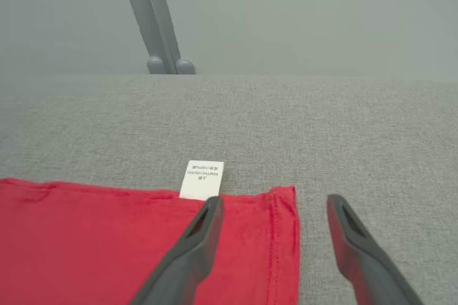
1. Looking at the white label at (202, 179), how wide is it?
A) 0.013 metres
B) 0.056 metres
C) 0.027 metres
C
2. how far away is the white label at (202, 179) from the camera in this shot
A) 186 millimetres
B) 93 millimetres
A
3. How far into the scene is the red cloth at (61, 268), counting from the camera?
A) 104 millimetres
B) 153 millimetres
B
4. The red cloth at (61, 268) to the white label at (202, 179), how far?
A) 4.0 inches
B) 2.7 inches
A
